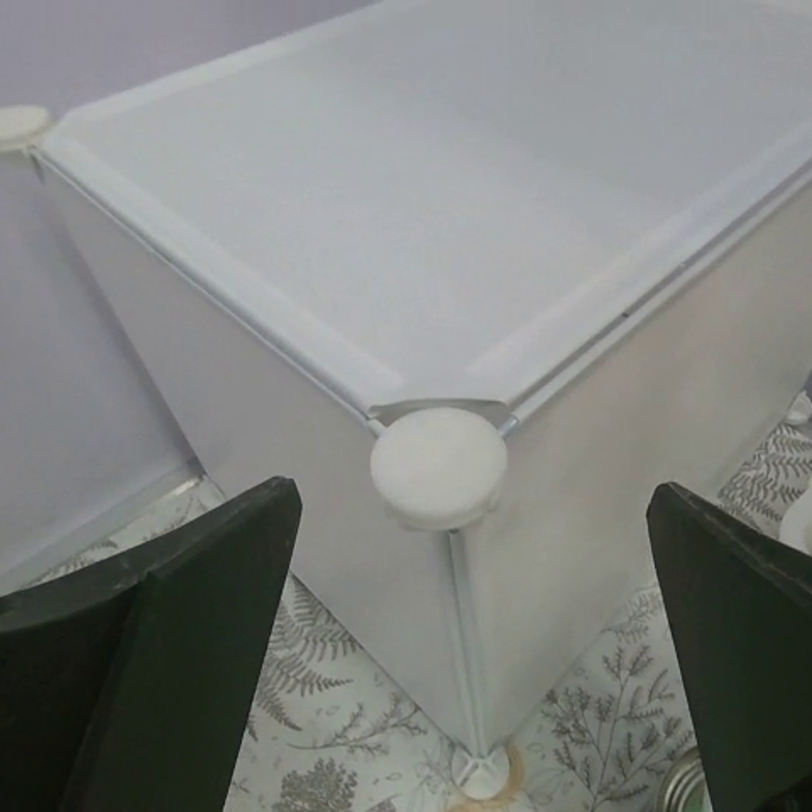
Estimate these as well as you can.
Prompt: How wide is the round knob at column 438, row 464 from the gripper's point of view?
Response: 3.4 centimetres

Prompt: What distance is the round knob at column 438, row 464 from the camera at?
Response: 16.7 centimetres

